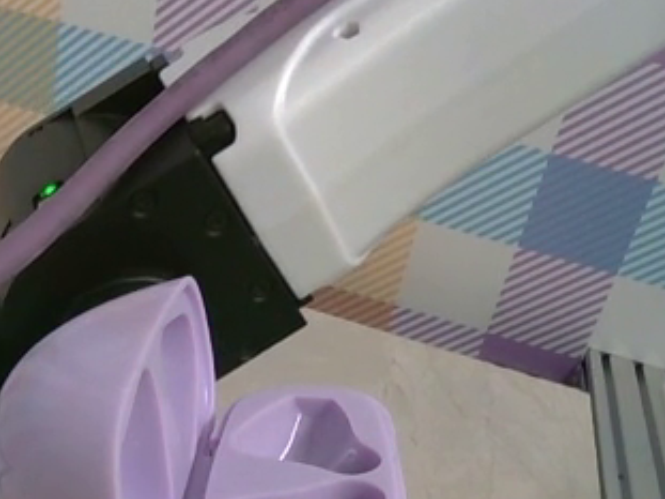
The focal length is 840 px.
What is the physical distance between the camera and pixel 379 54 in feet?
0.633

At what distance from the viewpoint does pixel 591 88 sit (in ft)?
0.720

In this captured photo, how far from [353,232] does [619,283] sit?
58.0 centimetres

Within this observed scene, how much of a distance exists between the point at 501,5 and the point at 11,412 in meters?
0.159

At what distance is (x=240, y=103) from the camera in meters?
0.189

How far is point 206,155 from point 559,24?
9.1 cm

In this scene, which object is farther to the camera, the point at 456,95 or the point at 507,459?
the point at 507,459

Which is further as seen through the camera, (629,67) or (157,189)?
(629,67)

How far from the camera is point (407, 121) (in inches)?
7.99

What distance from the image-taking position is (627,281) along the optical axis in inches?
28.83

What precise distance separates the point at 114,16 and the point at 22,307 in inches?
23.65

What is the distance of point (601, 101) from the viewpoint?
678 millimetres

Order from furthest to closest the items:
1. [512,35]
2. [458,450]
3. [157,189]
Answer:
[458,450] > [512,35] > [157,189]

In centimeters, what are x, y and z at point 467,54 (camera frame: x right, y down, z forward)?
(3.1, -4.5, 20.1)

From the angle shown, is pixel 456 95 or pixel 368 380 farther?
pixel 368 380

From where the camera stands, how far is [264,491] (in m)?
0.079

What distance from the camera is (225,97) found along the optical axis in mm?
192

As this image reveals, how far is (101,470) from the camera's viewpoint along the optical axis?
67 millimetres

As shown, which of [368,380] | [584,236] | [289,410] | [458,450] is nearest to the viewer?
[289,410]

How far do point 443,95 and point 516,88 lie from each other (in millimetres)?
20

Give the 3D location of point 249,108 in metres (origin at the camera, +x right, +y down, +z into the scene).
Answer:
(-0.019, -0.031, 0.188)

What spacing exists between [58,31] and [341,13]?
619 mm

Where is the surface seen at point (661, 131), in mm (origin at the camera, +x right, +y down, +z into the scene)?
(260, -92, 679)
